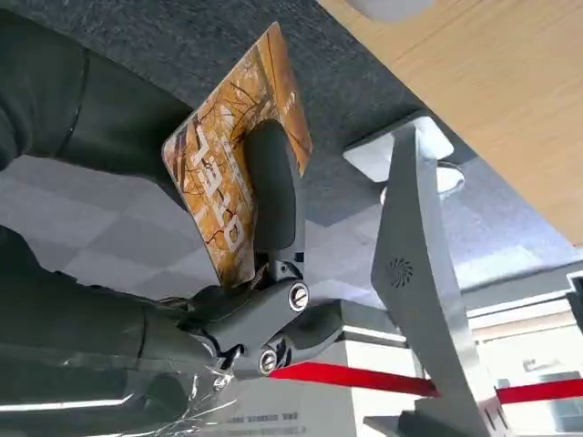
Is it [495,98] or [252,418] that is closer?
[495,98]

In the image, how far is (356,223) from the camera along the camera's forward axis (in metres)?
2.097

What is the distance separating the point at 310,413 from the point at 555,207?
10.381 feet

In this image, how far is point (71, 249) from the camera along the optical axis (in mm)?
2082

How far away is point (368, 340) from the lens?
340.9 cm

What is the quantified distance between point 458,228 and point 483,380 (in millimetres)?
1265

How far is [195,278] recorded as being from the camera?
2609mm

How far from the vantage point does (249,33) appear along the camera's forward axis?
1.031 meters

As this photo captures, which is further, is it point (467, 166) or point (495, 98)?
point (467, 166)

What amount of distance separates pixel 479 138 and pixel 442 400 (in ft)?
3.210

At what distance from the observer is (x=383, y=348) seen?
3.526 meters

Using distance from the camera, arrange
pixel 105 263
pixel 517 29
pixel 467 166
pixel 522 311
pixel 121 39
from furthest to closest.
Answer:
1. pixel 522 311
2. pixel 105 263
3. pixel 467 166
4. pixel 121 39
5. pixel 517 29

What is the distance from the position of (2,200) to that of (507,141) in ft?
6.293

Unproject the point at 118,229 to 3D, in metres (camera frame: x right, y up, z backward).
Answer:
(-0.871, -0.058, -1.933)

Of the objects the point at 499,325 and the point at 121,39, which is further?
the point at 499,325

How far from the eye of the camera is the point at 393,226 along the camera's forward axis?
4.271 feet

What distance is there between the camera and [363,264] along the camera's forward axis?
104.18 inches

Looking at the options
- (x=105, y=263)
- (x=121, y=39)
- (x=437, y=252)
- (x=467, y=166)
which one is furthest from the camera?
(x=105, y=263)

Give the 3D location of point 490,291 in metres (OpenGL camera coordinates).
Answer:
(1.643, -0.610, -3.344)

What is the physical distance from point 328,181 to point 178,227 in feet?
2.605

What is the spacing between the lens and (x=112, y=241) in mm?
2035

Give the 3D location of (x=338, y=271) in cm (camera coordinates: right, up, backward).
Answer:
(32.0, -37.0, -275.2)

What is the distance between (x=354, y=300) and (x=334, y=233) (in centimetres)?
144.8
